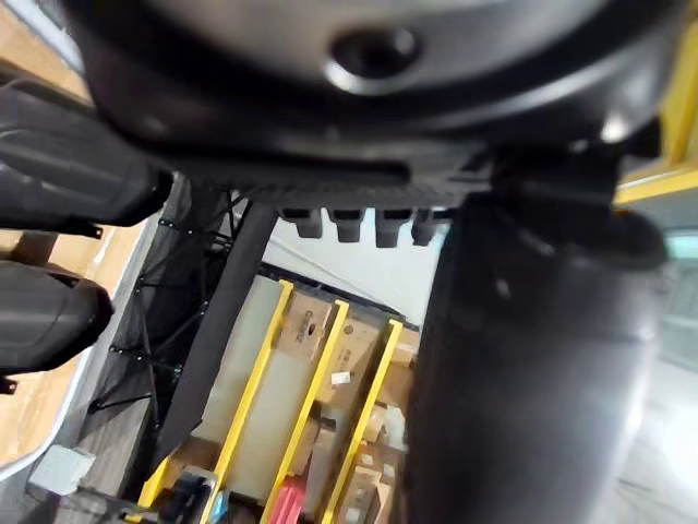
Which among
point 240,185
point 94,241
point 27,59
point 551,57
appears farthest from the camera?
point 94,241

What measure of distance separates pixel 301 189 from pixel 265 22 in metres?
0.03

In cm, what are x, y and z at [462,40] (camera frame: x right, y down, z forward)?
(1.2, -2.9, 3.9)

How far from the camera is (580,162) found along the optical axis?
4.7 centimetres

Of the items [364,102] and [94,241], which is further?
[94,241]

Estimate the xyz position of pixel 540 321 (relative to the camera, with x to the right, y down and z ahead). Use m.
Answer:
(0.026, 0.006, 0.047)

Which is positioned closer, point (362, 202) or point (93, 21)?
point (93, 21)

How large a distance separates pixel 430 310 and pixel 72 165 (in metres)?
0.47

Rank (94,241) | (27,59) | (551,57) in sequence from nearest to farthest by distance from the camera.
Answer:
1. (551,57)
2. (27,59)
3. (94,241)

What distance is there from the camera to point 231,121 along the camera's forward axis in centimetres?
4.9

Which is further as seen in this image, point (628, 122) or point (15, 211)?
point (15, 211)

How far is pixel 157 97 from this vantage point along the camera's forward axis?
47mm

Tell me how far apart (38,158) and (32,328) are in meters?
0.20

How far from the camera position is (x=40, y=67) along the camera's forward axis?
0.32 m

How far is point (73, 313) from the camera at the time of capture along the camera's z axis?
0.43m

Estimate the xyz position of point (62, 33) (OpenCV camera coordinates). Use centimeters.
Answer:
(-33.1, -27.1, 34.3)

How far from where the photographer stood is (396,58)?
42 mm

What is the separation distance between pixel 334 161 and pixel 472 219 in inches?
0.97

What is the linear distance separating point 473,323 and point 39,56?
49.5 centimetres

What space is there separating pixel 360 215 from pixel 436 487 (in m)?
0.08

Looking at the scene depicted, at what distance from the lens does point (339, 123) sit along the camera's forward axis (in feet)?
0.16

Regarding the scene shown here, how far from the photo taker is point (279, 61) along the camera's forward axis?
43 mm

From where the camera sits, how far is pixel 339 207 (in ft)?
0.28
